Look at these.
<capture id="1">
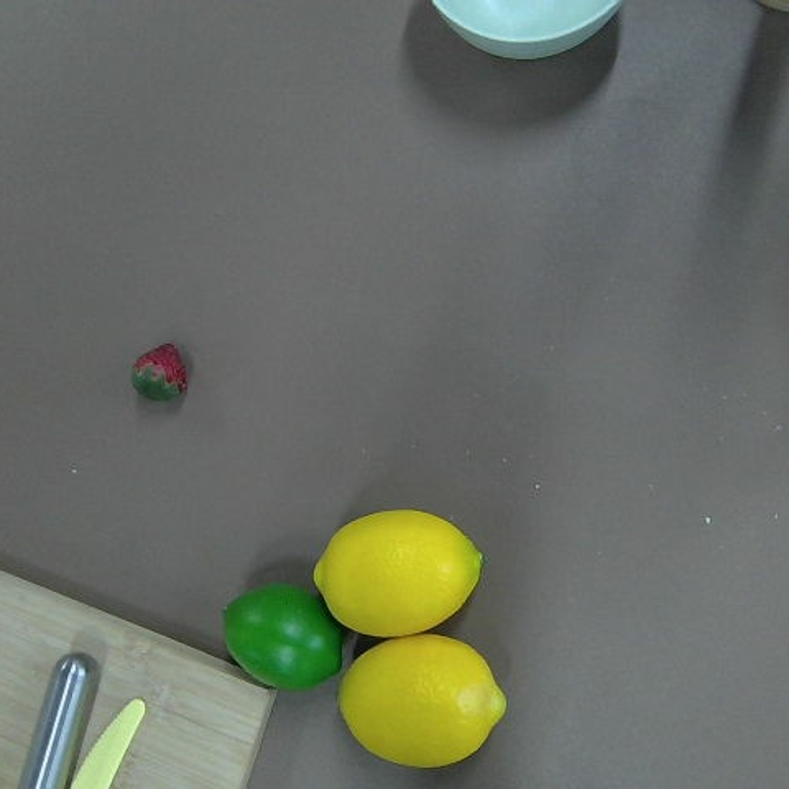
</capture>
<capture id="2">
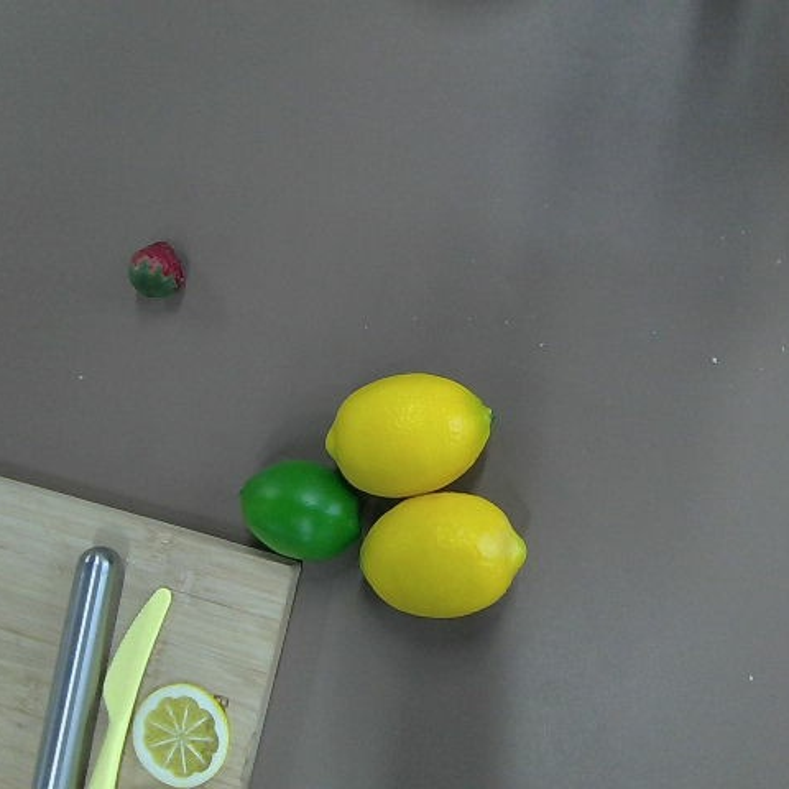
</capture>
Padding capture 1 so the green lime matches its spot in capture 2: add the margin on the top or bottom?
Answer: bottom
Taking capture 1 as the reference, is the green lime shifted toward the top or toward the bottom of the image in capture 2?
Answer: toward the top
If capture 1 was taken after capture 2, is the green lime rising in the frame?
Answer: no
